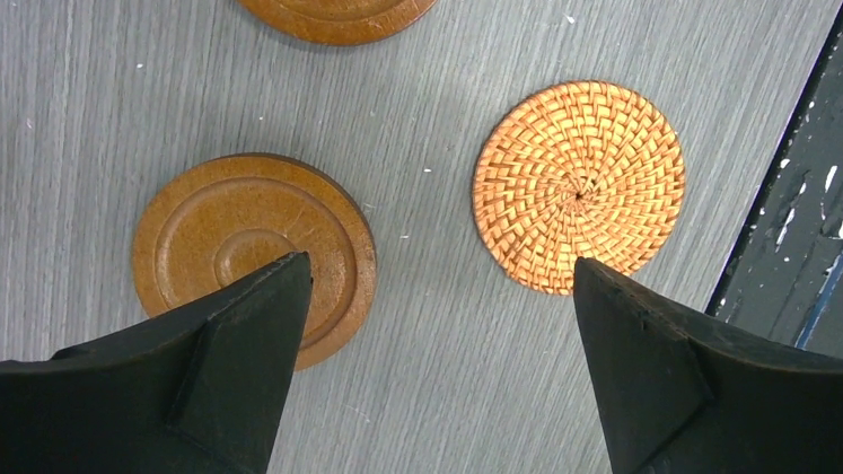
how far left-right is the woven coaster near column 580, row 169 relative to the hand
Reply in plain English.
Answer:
From here, 6.6 cm to the right.
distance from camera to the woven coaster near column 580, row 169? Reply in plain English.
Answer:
About 23.6 cm from the camera.
